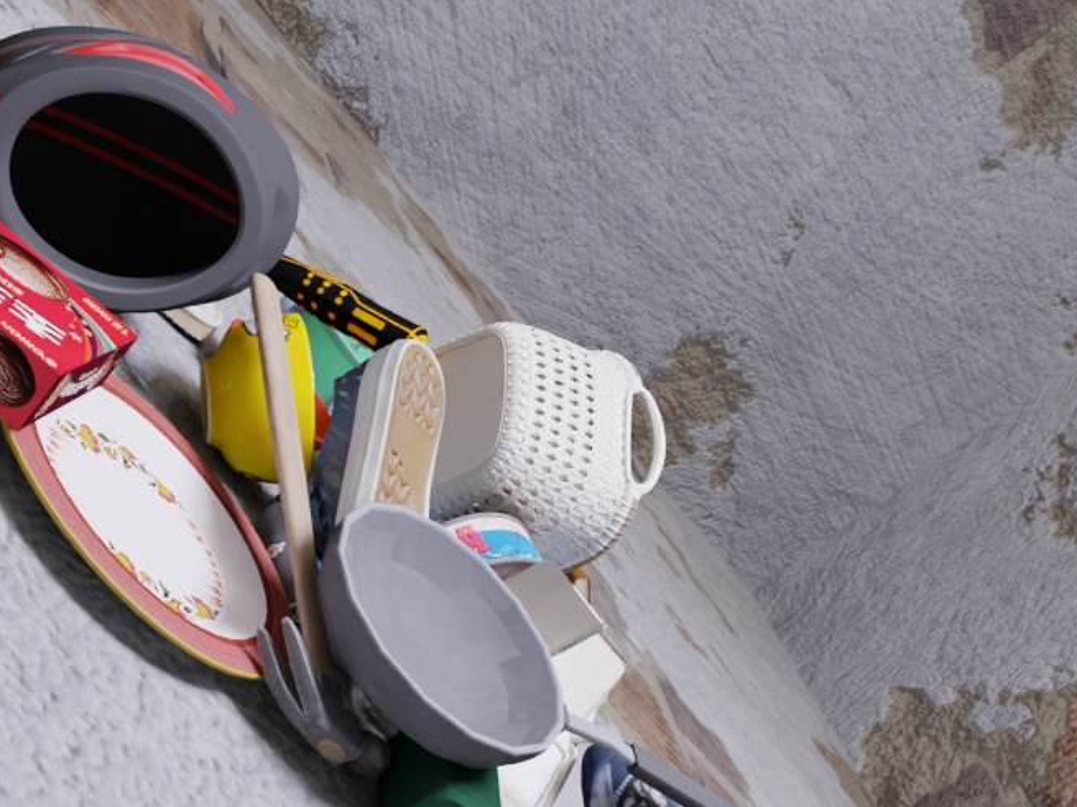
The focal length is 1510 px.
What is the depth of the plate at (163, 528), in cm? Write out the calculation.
Edges: (47, 415), (259, 678)
Real size across the view ≈ 18.7 cm
Size in the image = √((259 − 47)² + (678 − 415)²) = 338 px
Depth = focal length × real size ÷ size in the image = 1510 × 18.7 ÷ 338 = 83.5 cm
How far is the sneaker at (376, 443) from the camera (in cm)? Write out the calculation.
Edges: (424, 343), (332, 524)
Real size across the view ≈ 13.5 cm
Size in the image = √((424 − 332)² + (524 − 343)²) = 203 px
Depth = focal length × real size ÷ size in the image = 1510 × 13.5 ÷ 203 = 100.4 cm
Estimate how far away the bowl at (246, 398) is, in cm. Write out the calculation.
Edges: (244, 320), (244, 476)
Real size across the view ≈ 10.6 cm
Size in the image = 476 − 320 = 156 px
Depth = focal length × real size ÷ size in the image = 1510 × 10.6 ÷ 156 = 102.6 cm
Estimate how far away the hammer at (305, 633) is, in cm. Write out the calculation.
Edges: (252, 275), (369, 776)
Real size across the view ≈ 30.8 cm
Size in the image = √((369 − 252)² + (776 − 275)²) = 514 px
Depth = focal length × real size ÷ size in the image = 1510 × 30.8 ÷ 514 = 90.5 cm
